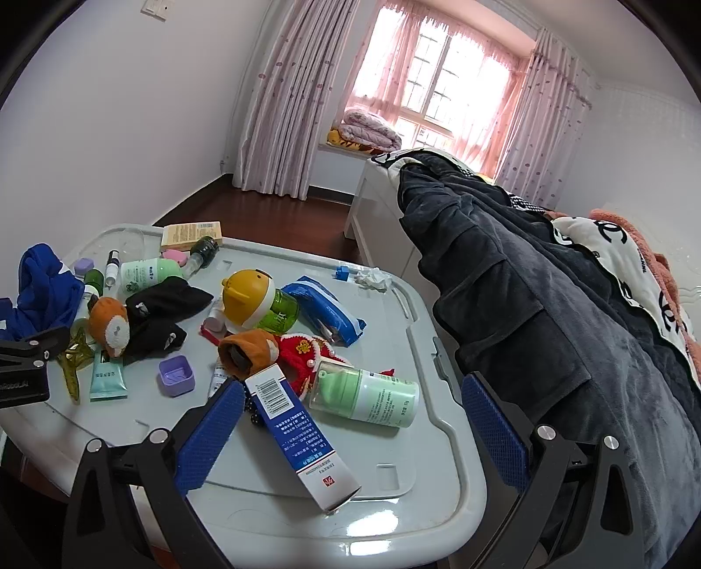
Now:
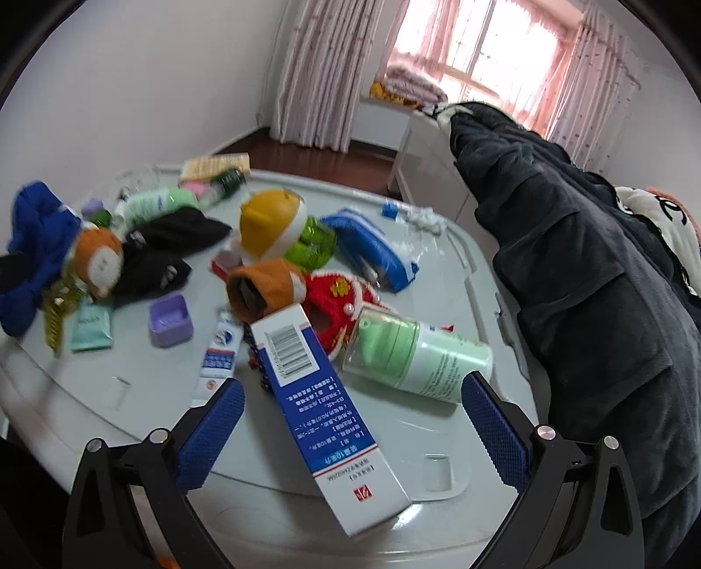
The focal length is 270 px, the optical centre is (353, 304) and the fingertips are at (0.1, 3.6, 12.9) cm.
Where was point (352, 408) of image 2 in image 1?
[317, 430]
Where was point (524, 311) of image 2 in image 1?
[461, 349]
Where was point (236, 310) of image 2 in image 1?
[227, 367]
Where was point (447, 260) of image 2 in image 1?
[392, 313]
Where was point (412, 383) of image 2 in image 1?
[360, 414]
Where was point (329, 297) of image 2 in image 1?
[295, 355]
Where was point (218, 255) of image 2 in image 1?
[205, 321]
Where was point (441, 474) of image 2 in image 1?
[390, 478]
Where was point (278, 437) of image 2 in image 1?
[269, 456]
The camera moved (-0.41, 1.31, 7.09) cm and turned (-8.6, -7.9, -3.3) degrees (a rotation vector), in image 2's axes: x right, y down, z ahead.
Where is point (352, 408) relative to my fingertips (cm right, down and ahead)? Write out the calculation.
Same point in image 1: (317, 430)
Lens distortion: too large to triangulate
Estimated depth ≈ 10.9 cm
Right of the camera ≈ 0.0 cm
Down from the camera ≈ 4.4 cm
From the fingertips = (right, down, depth) - fingertips = (0.0, 4.4, 10.9) - (0.1, 3.6, 12.9) = (-0.1, 0.8, -2.0) cm
Would the fingertips close on that exact spot? yes
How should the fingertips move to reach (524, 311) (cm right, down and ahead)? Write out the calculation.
Same point in image 1: (461, 349)
Lens distortion: too large to triangulate
Estimated depth ≈ 28.3 cm
Right of the camera ≈ 21.0 cm
Down from the camera ≈ 0.9 cm
From the fingertips = (right, down, depth) - fingertips = (21.0, 0.9, 28.3) - (0.1, 3.6, 12.9) = (20.9, -2.7, 15.4) cm
Would the fingertips close on that exact spot? no
